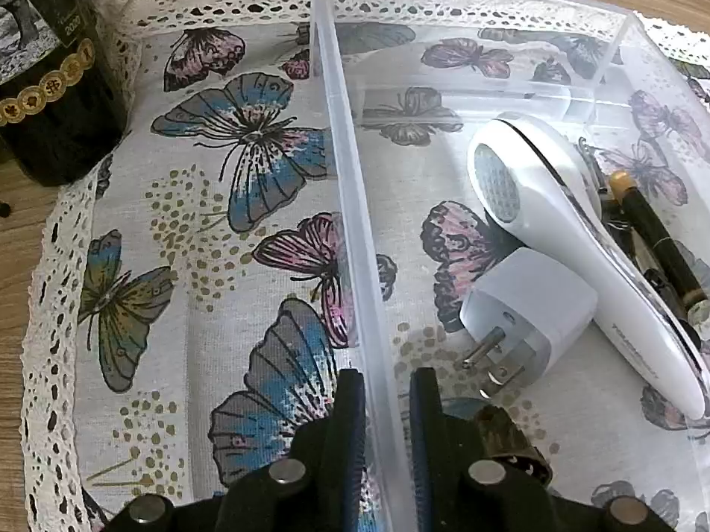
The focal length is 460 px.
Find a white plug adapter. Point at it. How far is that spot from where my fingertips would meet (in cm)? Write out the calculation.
Where the fingertips would meet: at (389, 387), depth ≈ 13.1 cm
White plug adapter: at (529, 306), depth ≈ 13.7 cm
Forward = object depth − fingertip depth = 13.7 − 13.1 = 0.6 cm
Right of the fingertips ≈ 4.3 cm
Down from the fingertips ≈ -2.3 cm
Distance = √(forward² + right² + down²) = √(0.6² + 4.3² + (-2.3)²) = 4.9 cm
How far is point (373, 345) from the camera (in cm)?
9.7
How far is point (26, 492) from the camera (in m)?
0.118
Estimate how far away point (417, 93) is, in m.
0.222
